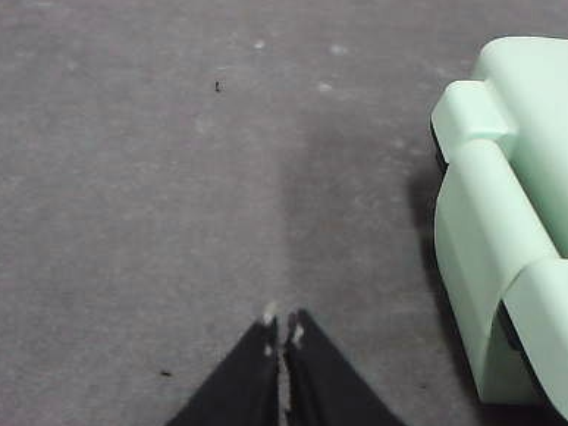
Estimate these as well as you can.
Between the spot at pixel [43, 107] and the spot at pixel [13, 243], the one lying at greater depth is the spot at pixel [43, 107].
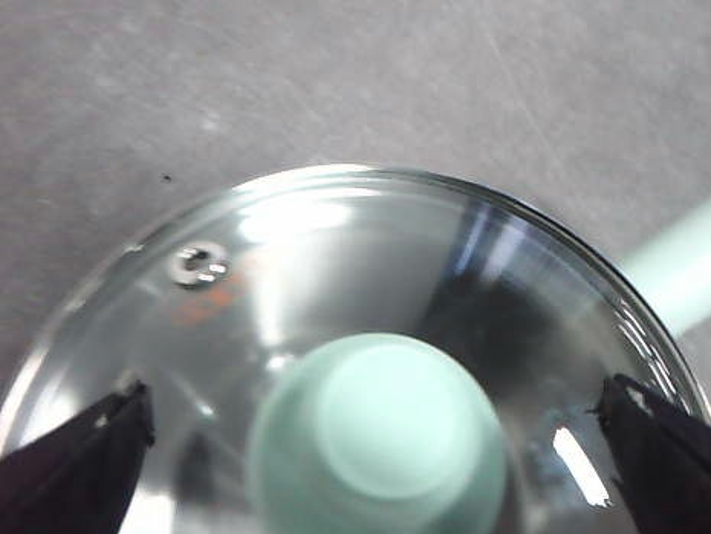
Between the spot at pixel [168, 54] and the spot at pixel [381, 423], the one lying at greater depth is the spot at pixel [168, 54].
